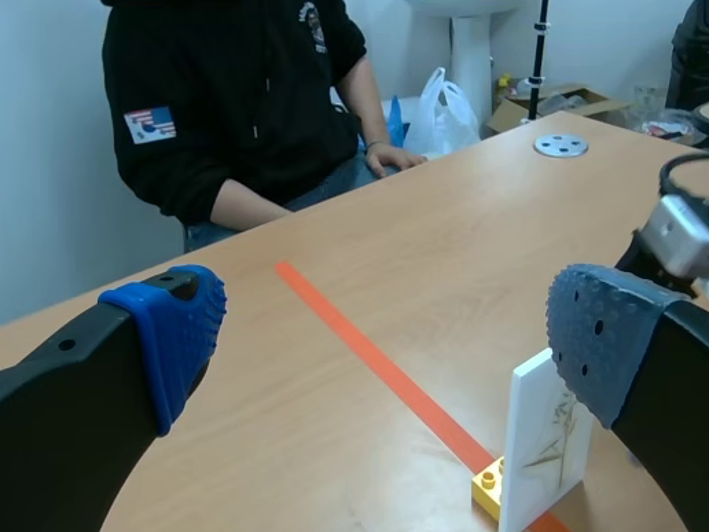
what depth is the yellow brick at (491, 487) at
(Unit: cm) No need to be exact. 35 centimeters or so.
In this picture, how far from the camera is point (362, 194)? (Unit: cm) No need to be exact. I'd estimate 74 centimeters.
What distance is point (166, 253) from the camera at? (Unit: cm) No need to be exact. About 118 centimeters.
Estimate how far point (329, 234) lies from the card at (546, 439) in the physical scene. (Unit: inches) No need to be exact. Somewhere around 16 inches.
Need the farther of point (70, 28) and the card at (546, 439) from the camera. Point (70, 28).
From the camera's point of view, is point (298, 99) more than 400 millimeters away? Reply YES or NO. YES
